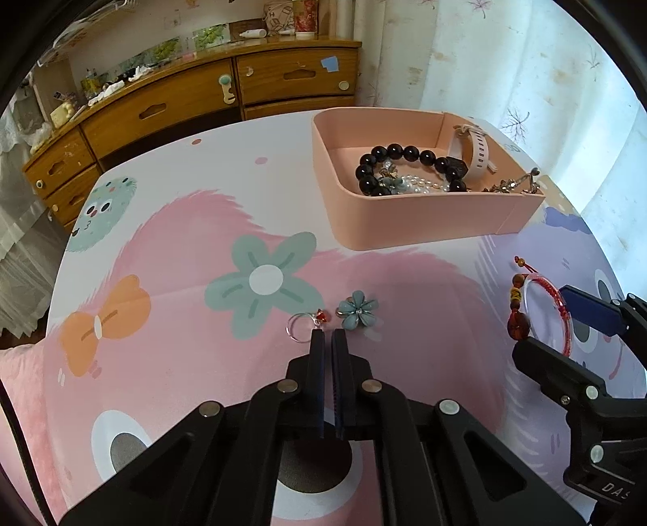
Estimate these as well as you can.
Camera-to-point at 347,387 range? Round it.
8 cm.
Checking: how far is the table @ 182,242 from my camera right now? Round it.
16 cm.
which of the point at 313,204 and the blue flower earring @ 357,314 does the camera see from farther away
The point at 313,204.
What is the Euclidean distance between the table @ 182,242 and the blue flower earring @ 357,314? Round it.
14 cm.
